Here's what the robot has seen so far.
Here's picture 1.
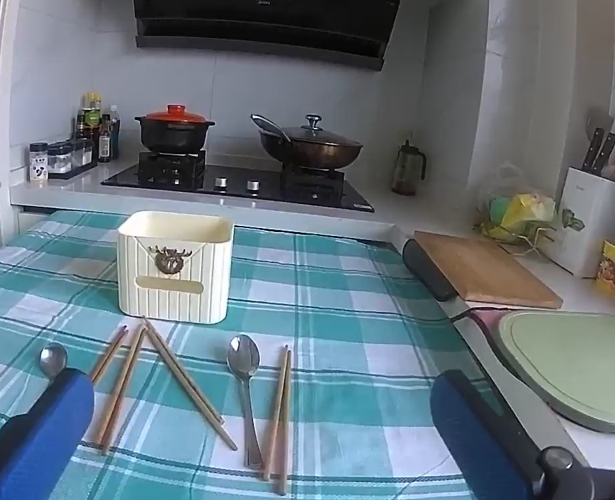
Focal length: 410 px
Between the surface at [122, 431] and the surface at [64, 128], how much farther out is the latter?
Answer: 82.8 centimetres
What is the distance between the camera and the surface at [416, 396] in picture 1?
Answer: 48.6 centimetres
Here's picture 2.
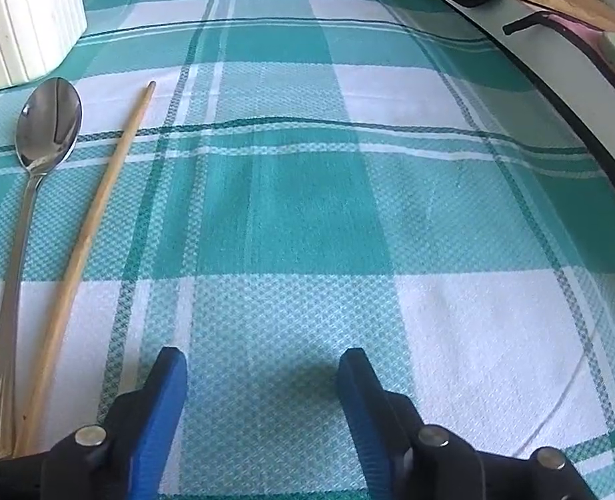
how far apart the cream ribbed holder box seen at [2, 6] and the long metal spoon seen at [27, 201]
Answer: 16.7 centimetres
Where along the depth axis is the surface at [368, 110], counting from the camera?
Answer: 22.5 centimetres
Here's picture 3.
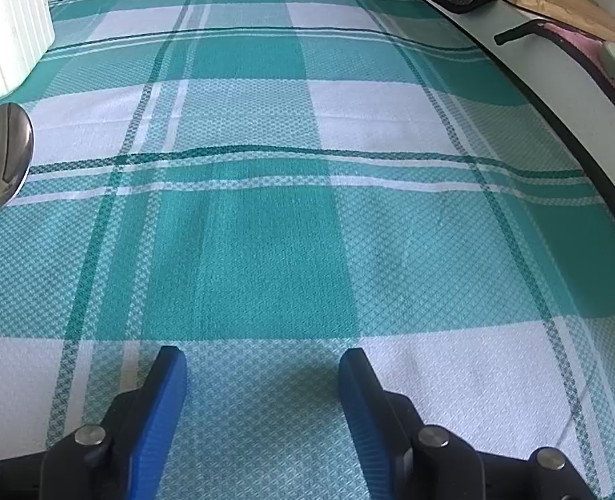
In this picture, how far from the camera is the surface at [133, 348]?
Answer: 12.2 centimetres
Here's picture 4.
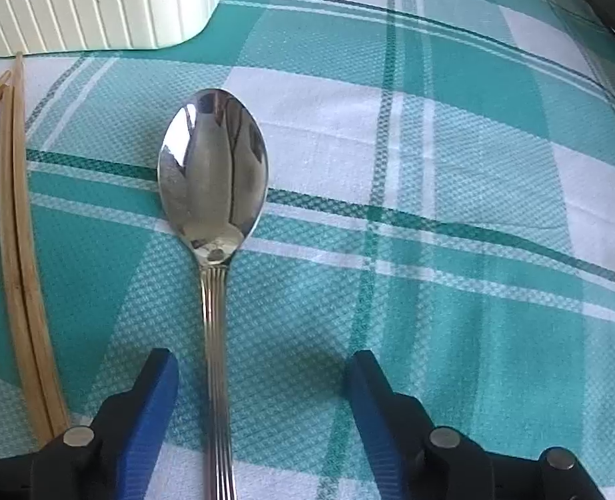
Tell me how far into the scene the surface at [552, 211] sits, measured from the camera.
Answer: 17.1 centimetres
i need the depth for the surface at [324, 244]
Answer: 14.9 centimetres
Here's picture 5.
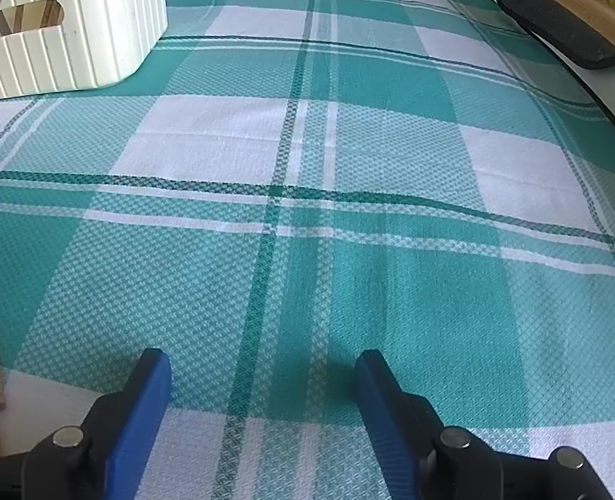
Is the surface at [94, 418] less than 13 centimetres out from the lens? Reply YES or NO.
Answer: YES
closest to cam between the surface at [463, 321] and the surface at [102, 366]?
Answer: The surface at [102, 366]
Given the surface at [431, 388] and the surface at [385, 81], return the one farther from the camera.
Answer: The surface at [385, 81]
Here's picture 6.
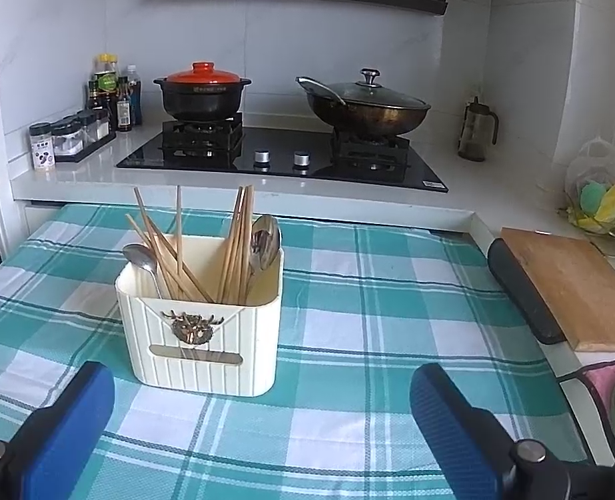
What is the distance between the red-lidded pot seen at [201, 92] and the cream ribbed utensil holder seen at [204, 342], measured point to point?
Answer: 73.0 centimetres
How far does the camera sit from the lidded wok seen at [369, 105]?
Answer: 87.1 centimetres
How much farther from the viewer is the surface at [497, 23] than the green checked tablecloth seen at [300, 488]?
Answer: 72.0 centimetres
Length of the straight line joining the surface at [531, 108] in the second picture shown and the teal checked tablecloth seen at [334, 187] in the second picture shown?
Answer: 19.2 centimetres
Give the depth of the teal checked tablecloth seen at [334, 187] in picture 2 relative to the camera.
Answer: 17.9 centimetres
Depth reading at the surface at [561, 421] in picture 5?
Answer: 11.7 centimetres
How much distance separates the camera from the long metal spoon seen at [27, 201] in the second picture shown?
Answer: 15.5 centimetres
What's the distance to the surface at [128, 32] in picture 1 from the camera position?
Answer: 128.9 centimetres
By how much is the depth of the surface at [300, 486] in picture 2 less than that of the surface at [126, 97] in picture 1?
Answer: 127.1 centimetres
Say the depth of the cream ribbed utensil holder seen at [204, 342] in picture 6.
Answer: 37.7 centimetres
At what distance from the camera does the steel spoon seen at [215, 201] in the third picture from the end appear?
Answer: 13.4 centimetres
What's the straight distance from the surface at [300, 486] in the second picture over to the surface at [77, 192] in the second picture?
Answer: 15.5 centimetres
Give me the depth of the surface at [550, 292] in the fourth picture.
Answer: 14.9 centimetres
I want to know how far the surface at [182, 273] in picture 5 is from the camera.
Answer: 14.3 centimetres
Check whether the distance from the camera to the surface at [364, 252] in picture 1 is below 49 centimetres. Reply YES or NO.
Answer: NO
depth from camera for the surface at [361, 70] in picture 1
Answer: 143.4 centimetres
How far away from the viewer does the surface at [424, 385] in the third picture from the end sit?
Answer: 12.7 centimetres
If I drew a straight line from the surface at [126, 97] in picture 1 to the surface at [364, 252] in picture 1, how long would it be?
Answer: 108.2 centimetres
